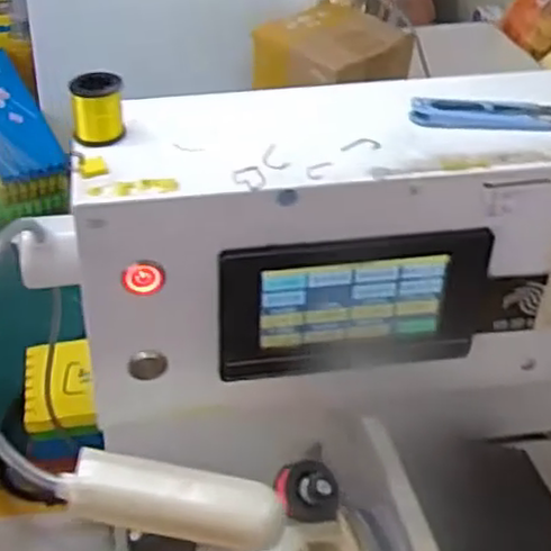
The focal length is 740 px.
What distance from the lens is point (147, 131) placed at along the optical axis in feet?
1.235

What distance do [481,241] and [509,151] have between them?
0.046m

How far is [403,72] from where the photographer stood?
81.0cm

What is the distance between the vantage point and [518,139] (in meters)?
0.383

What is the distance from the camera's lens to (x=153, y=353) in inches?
15.56

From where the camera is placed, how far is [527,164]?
36.9 centimetres

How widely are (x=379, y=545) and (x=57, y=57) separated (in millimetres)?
712

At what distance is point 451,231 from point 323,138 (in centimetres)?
7.5

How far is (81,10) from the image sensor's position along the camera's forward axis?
2.754ft

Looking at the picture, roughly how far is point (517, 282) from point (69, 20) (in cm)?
65.7

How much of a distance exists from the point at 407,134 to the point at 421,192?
3.8 centimetres

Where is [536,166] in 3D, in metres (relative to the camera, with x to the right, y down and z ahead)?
(0.123, -0.055, 0.370)

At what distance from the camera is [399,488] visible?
0.388 m

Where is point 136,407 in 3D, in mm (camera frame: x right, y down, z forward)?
(-77, 68, 421)

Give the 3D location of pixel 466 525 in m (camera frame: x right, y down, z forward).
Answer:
(0.119, 0.154, 0.549)

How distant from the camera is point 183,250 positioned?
1.167ft

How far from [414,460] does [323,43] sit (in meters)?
0.445

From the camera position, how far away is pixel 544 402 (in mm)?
553
